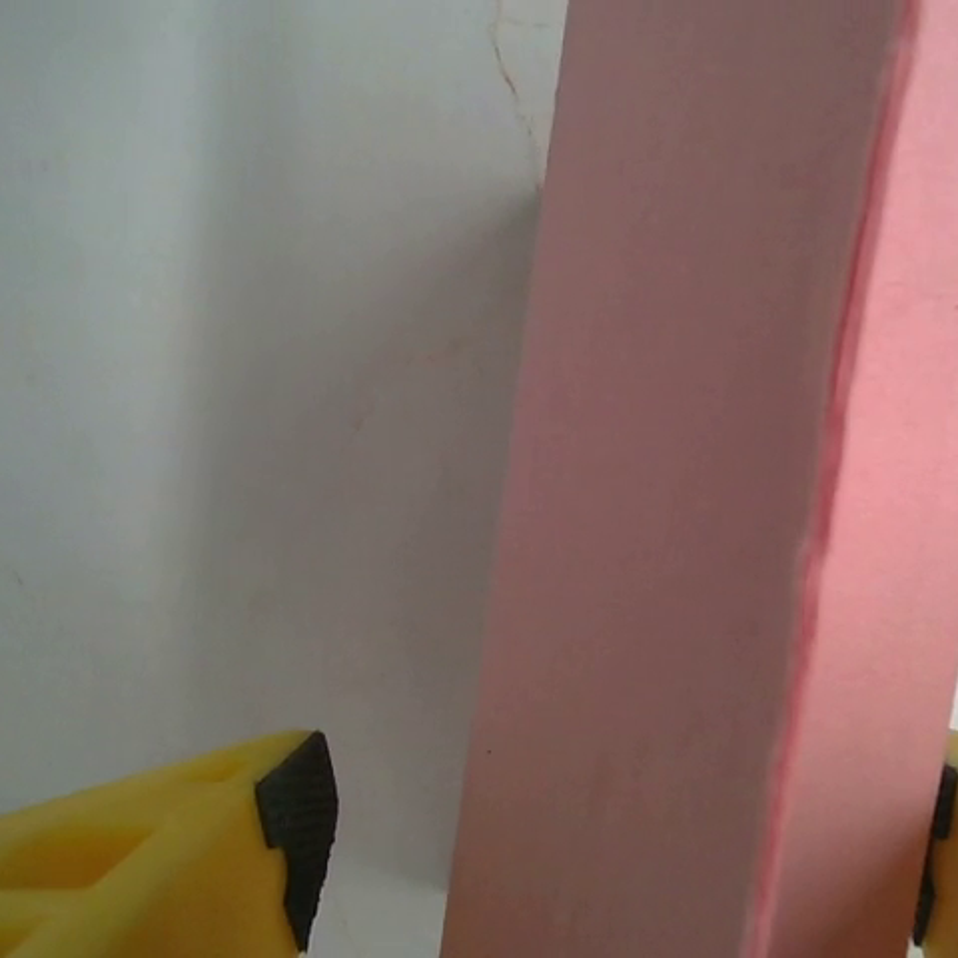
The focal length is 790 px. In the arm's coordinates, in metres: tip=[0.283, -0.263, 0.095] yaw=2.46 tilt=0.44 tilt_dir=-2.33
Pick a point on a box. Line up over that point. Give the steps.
Box: at (715, 499)
Going straight down, the gripper lands at: (609, 769)
Error right in the image: about 0.010 m
Error up in the image: about 0.032 m
Image right, in the arm's axes = (cos(yaw), sin(yaw)) = (cos(2.46), sin(2.46)) = (-0.777, 0.630)
Image up, in the arm's axes = (-sin(yaw), cos(yaw)) = (-0.630, -0.777)
Move = error right * image right + error up * image up = 0.010 * (-0.777, 0.630) + 0.032 * (-0.630, -0.777) = (-0.028, -0.019) m
New position = tip + move = (0.283, -0.263) + (-0.028, -0.019) = (0.255, -0.282) m
Length of the move = sqrt((-0.028)^2 + (-0.019)^2) = 0.034 m
Lined up before the move (within 0.02 m)? 0.034 >= 0.02, so no
